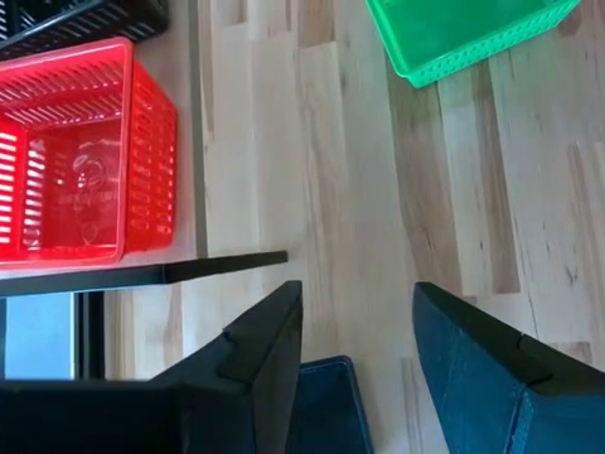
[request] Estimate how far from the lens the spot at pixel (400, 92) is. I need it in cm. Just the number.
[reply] 36.7
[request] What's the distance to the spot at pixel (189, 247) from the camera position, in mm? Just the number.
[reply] 246
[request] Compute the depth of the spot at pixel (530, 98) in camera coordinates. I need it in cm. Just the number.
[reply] 33.0
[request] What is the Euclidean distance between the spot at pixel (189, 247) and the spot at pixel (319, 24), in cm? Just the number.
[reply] 27.6
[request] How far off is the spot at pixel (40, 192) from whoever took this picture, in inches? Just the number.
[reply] 11.4
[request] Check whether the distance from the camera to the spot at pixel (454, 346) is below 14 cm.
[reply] Yes.
